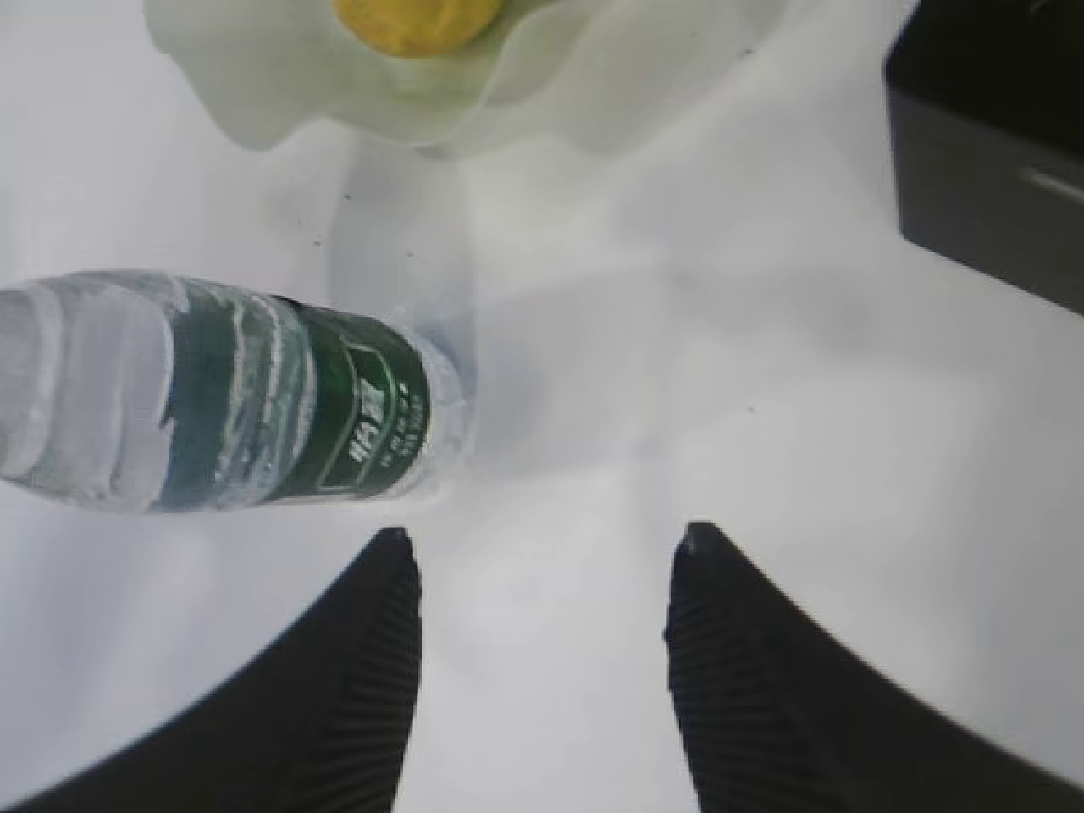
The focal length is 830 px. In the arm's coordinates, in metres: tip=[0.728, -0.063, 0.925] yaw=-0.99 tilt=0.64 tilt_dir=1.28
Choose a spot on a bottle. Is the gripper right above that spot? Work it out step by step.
Bottle: at (160, 393)
Going straight down, the gripper lands at: (728, 477)
Error right in the picture ≈ -0.096 m
Error up in the picture ≈ 0.025 m
Picture right, in the arm's axes = (cos(yaw), sin(yaw)) = (cos(-0.99), sin(-0.99)) = (0.549, -0.836)
Picture up, in the arm's axes = (-sin(yaw), cos(yaw)) = (0.836, 0.549)
Move = error right · picture right + error up · picture up = -0.096 · (0.549, -0.836) + 0.025 · (0.836, 0.549) = (-0.032, 0.094) m
New position = tip + move = (0.728, -0.063) + (-0.032, 0.094) = (0.696, 0.031) m
Length of the move = √((-0.032)² + 0.094²) = 0.099 m
Lined up (within 0.02 m)? 0.099 ≥ 0.02, so no
